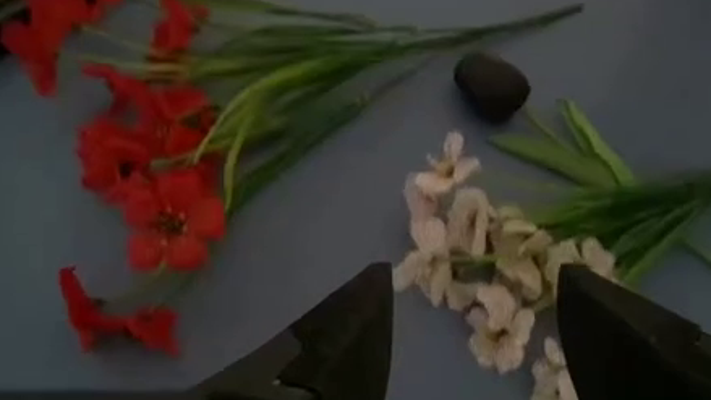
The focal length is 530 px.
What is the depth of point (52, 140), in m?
0.26
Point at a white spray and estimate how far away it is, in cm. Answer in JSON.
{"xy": [498, 280], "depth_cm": 24.7}
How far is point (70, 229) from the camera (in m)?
0.24
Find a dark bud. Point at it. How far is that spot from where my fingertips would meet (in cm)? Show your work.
Where the fingertips would meet: pixel (483, 292), depth ≈ 11.0 cm
Dark bud: pixel (491, 83), depth ≈ 30.8 cm
Ahead = object depth − fingertip depth = 30.8 − 11.0 = 19.8 cm
Right of the fingertips ≈ 2.3 cm
Down from the fingertips ≈ -8.8 cm
Distance = √(ahead² + right² + down²) = √(19.8² + 2.3² + (-8.8)²) = 21.8 cm
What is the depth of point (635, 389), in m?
0.07
